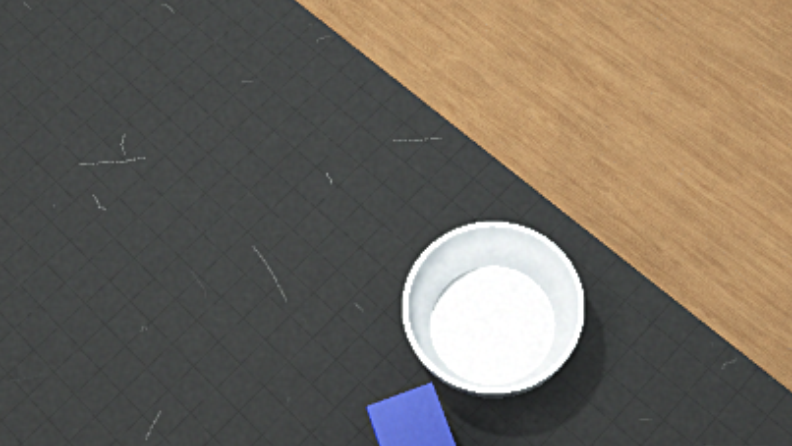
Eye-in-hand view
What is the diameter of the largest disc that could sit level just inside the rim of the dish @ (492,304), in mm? 86
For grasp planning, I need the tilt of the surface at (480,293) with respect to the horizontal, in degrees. 0
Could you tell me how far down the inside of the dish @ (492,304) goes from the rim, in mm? 32
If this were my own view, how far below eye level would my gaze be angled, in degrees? 65
